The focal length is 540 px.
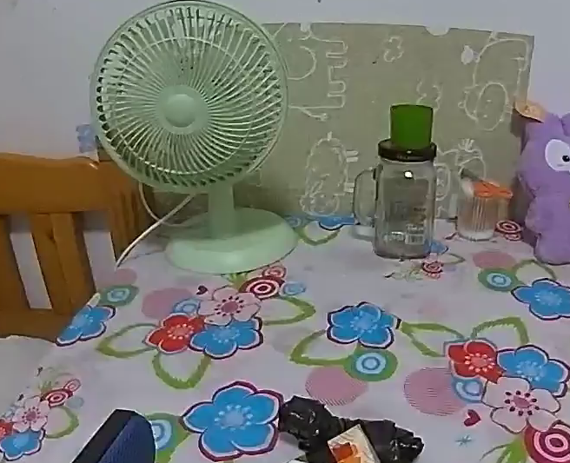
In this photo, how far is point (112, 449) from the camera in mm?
93

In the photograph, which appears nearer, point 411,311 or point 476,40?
point 411,311

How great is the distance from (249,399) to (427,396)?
0.490 feet

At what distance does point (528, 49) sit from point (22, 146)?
0.801m

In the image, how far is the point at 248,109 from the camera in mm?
538

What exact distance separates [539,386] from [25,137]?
0.820m

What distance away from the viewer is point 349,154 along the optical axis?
2.497ft

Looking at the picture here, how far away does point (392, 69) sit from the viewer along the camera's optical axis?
706 millimetres

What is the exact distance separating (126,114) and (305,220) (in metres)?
0.331

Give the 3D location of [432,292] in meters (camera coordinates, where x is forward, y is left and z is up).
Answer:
(0.576, -0.163, -0.067)

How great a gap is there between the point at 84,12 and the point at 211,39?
35.1 cm

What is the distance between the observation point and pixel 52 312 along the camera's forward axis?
2.981 ft

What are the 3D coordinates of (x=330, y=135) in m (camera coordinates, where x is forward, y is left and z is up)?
(0.754, -0.063, 0.137)

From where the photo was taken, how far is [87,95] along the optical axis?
0.772 meters

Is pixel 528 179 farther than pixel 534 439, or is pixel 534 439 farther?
pixel 528 179

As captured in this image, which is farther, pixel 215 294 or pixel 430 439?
pixel 215 294

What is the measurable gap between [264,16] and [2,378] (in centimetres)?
59.2

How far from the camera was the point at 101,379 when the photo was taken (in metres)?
0.466

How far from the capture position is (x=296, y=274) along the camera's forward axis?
63.9cm

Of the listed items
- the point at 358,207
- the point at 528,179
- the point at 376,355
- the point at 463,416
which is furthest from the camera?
the point at 358,207

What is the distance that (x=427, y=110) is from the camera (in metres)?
0.606

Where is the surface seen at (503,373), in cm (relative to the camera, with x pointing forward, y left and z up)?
(43.7, -19.3, -12.6)

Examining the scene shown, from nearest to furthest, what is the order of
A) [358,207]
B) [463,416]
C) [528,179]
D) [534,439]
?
[534,439], [463,416], [528,179], [358,207]
